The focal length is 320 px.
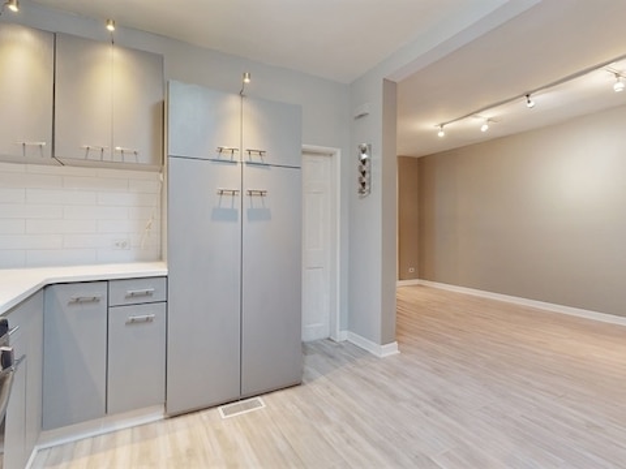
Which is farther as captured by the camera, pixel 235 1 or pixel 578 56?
pixel 578 56

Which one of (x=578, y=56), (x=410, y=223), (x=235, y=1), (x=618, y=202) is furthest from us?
(x=410, y=223)

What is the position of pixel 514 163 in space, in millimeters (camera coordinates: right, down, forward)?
(3283, -1165, 5508)

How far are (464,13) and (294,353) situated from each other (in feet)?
8.99

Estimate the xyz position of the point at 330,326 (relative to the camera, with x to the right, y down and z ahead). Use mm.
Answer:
(181, 1014, 3554)

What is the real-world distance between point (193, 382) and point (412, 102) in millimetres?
3969

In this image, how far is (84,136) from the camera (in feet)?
6.38

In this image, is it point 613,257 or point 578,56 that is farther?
point 613,257

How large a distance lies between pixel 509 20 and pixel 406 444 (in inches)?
112

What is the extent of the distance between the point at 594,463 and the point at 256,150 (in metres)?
2.64

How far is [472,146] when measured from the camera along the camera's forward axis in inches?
243

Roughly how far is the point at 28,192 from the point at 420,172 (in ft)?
22.3

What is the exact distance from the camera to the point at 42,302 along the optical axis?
1.63 m

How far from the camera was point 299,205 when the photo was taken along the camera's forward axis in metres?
2.43

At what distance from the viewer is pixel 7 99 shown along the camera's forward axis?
1.76 metres

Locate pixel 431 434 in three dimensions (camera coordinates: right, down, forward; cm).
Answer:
(70, 120, 198)

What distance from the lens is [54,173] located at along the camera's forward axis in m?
2.13

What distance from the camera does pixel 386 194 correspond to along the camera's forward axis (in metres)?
3.10

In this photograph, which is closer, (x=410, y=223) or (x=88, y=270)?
(x=88, y=270)

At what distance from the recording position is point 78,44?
193 centimetres

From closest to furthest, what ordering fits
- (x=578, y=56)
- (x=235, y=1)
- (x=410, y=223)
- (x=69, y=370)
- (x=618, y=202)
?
(x=69, y=370), (x=235, y=1), (x=578, y=56), (x=618, y=202), (x=410, y=223)

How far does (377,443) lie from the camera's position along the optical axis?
1.88 meters

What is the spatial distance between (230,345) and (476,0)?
287 cm
